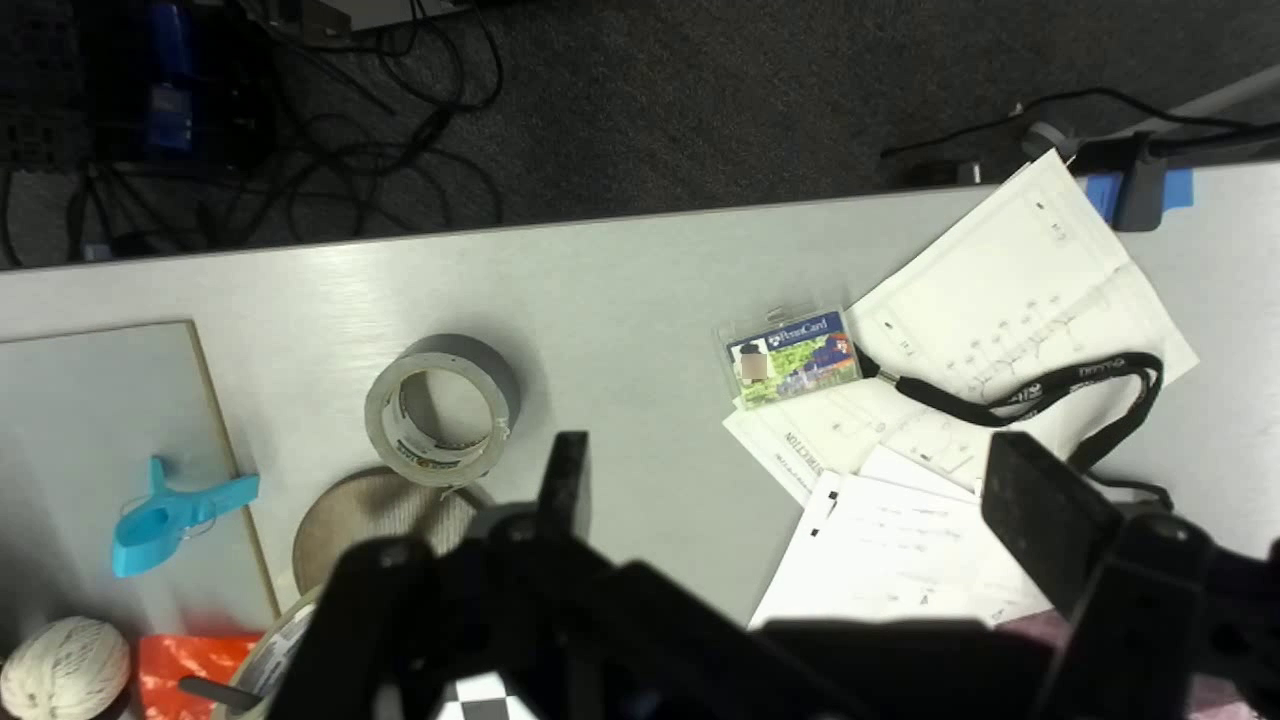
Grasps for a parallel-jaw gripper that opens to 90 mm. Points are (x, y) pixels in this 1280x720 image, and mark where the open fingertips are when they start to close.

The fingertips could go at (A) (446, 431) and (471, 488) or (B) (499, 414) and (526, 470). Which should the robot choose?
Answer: A

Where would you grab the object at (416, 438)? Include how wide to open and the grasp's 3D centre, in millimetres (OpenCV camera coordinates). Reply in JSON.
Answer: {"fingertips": [[447, 425], [506, 479]], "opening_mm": 61, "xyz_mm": [-125, 69, 555]}

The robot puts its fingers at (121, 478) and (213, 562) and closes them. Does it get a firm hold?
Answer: No

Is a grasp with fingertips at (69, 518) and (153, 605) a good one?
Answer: No

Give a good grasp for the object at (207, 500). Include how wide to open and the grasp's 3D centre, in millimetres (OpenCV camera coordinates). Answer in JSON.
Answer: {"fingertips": [[108, 526], [184, 550]], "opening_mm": 52, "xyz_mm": [-338, 121, 501]}

